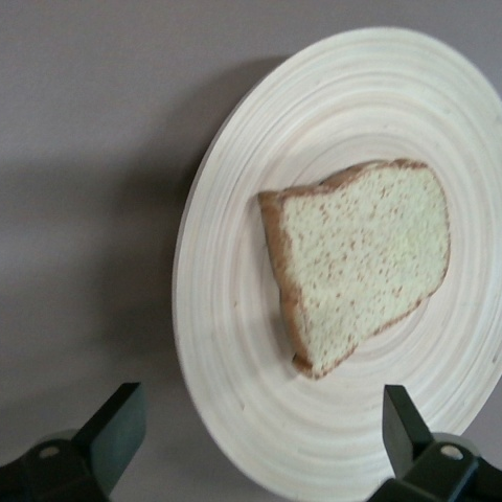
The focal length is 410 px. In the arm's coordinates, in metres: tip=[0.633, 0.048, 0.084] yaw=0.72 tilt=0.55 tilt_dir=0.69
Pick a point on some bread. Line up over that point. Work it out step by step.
Bread: at (359, 241)
Spot straight below the gripper: (213, 366)
Gap right in the picture ≈ 0.098 m
Gap up in the picture ≈ 0.060 m
Picture right, in the arm's axes = (cos(yaw), sin(yaw)) = (cos(0.72), sin(0.72)) = (0.752, 0.659)
Picture up, in the arm's axes = (-sin(yaw), cos(yaw)) = (-0.659, 0.752)
Move = gap right × picture right + gap up × picture up = 0.098 × (0.752, 0.659) + 0.060 × (-0.659, 0.752) = (0.034, 0.110) m
New position = tip + move = (0.633, 0.048) + (0.034, 0.110) = (0.667, 0.158) m
Length of the move = √(0.034² + 0.110²) = 0.115 m
Lined up before the move (within 0.02 m)? 0.115 ≥ 0.02, so no
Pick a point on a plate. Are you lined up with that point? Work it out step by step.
Plate: at (372, 93)
Spot straight below the gripper: (213, 366)
Gap right in the picture ≈ 0.111 m
Gap up in the picture ≈ 0.152 m
Picture right, in the arm's axes = (cos(yaw), sin(yaw)) = (cos(0.72), sin(0.72)) = (0.752, 0.659)
Picture up, in the arm's axes = (-sin(yaw), cos(yaw)) = (-0.659, 0.752)
Move = gap right × picture right + gap up × picture up = 0.111 × (0.752, 0.659) + 0.152 × (-0.659, 0.752) = (-0.017, 0.187) m
New position = tip + move = (0.633, 0.048) + (-0.017, 0.187) = (0.616, 0.235) m
Length of the move = √((-0.017)² + 0.187²) = 0.188 m
Lined up (within 0.02 m)? 0.188 ≥ 0.02, so no
